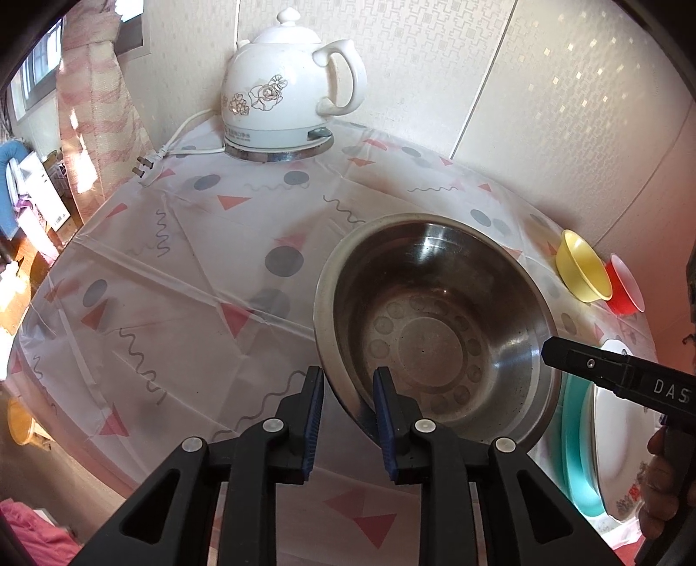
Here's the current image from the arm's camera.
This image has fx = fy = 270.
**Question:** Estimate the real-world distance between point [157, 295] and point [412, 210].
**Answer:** 26 centimeters

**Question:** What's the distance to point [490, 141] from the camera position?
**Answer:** 32 centimeters

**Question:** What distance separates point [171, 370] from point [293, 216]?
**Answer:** 17 centimeters

